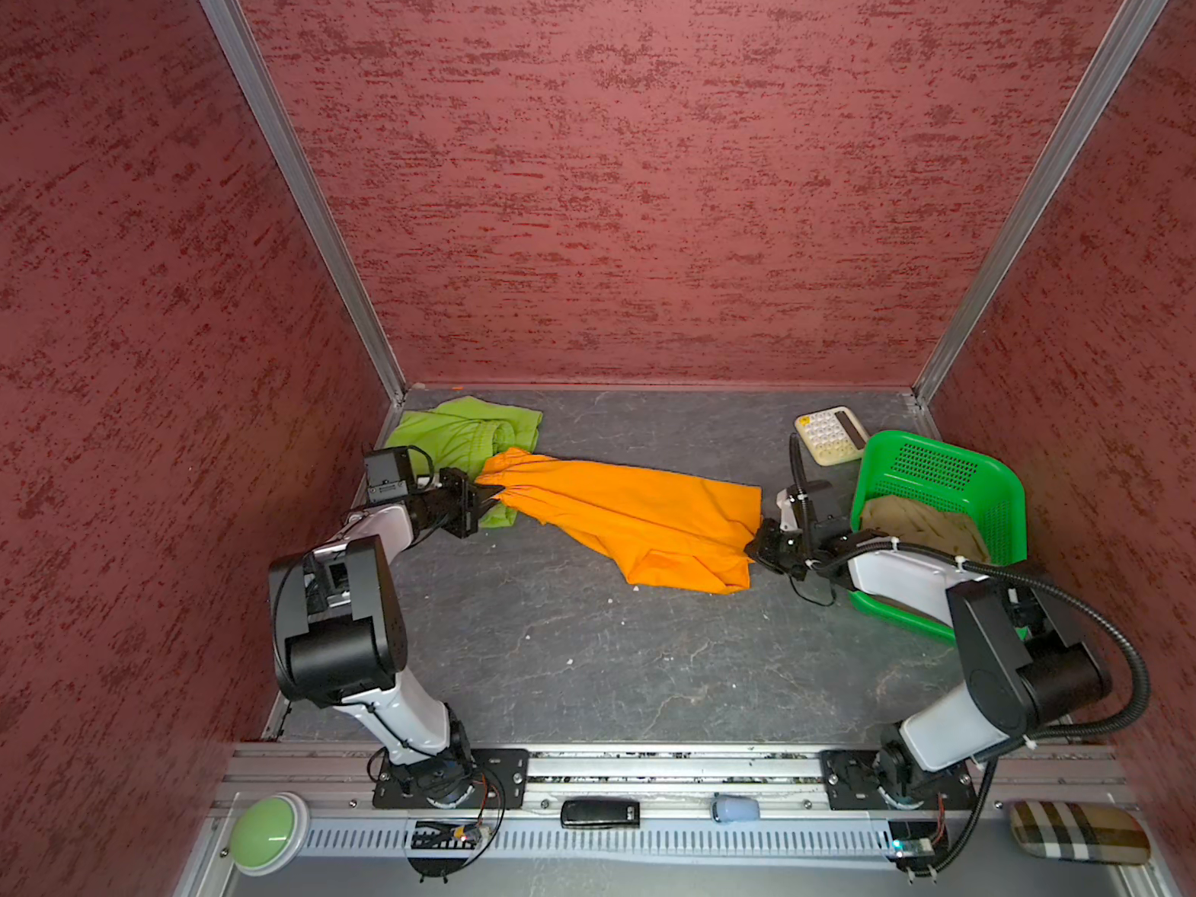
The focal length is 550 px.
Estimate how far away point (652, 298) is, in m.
1.10
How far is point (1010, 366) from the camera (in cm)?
101.7
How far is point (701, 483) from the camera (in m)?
1.07
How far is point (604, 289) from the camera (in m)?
1.08
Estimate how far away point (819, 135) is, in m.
0.86
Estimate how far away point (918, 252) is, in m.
1.03
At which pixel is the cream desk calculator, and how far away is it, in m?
(833, 436), 1.139 m
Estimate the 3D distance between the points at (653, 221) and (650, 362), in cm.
33.9
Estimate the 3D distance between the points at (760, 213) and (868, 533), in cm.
58.0
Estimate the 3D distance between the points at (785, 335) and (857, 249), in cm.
21.9
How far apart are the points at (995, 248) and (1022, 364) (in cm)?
21.8
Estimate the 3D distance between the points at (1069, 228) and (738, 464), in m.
0.66
